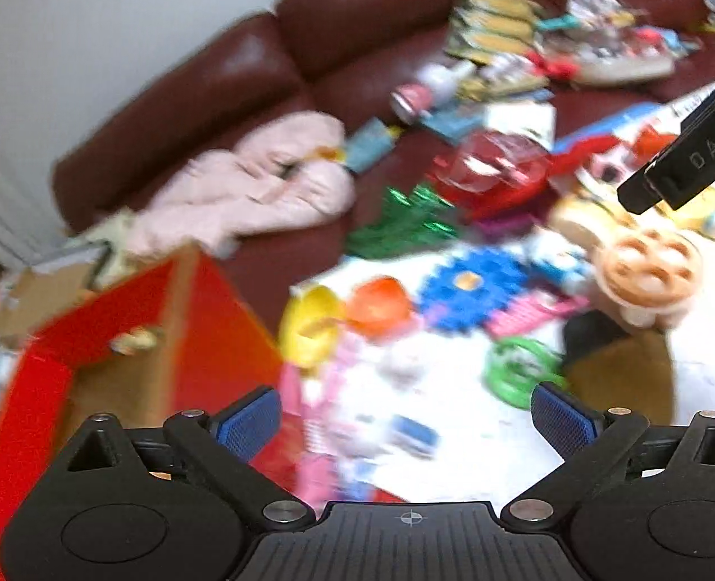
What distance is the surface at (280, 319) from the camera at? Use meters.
0.612 meters
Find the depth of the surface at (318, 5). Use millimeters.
919 millimeters
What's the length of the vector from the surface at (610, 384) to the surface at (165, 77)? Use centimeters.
126.8 centimeters
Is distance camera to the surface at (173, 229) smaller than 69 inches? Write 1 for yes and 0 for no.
1
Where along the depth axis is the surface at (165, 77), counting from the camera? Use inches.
40.1 inches
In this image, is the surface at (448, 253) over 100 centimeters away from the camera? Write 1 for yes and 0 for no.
0
